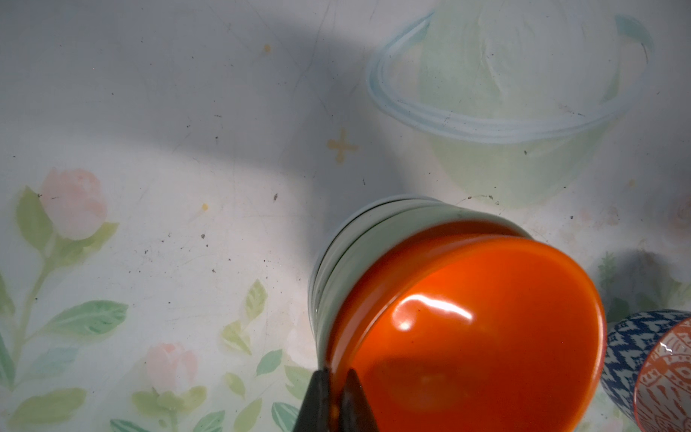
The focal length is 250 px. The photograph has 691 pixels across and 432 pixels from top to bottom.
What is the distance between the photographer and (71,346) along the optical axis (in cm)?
17.3

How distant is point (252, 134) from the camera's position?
185 millimetres

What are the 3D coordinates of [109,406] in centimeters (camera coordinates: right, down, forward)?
(-18.5, 14.0, 18.3)

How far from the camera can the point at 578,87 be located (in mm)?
241

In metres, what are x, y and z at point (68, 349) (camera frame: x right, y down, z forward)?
(-0.206, 0.092, 0.173)

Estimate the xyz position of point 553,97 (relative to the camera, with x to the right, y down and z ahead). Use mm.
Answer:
(183, -97, 236)

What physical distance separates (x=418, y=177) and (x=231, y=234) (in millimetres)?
156

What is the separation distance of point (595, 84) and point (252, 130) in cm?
30.4

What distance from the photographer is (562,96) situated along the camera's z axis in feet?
0.78

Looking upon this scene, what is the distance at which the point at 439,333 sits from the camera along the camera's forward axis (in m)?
0.14

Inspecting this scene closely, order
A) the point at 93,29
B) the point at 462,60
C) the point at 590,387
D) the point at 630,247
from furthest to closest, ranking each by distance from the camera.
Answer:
the point at 630,247 → the point at 462,60 → the point at 93,29 → the point at 590,387

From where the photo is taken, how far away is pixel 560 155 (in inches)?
9.63

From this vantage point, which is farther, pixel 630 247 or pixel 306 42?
pixel 630 247

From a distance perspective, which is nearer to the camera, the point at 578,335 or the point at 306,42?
the point at 578,335

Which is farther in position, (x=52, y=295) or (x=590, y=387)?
(x=52, y=295)

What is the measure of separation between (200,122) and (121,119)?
4.9 centimetres

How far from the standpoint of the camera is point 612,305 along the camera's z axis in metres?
0.28

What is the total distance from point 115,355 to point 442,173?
29.3 centimetres

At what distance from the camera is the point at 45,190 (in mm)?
161

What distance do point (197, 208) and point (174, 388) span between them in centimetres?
13.9

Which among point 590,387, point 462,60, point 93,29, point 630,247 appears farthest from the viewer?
point 630,247

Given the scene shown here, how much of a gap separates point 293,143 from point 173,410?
224 mm

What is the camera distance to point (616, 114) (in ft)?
0.83
